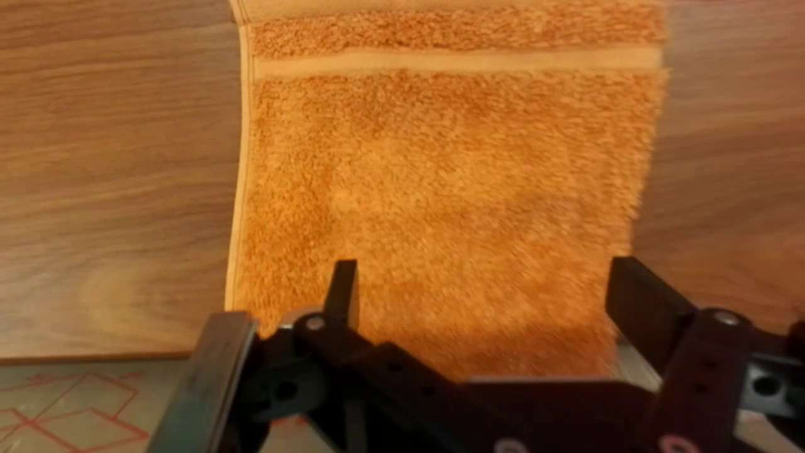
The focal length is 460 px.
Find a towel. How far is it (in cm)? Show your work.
Pixel: (451, 115)
Opposite edges: (237, 183), (641, 191)
Span in pixels = √((641 - 237)² + (191 - 183)²) = 404 px
Real span ≈ 18.9 cm
Depth = focal length × real span / span in pixels = 460 × 18.9 / 404 = 21.5 cm
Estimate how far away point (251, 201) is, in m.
0.22
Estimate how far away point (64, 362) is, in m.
0.25
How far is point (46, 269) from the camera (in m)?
0.24
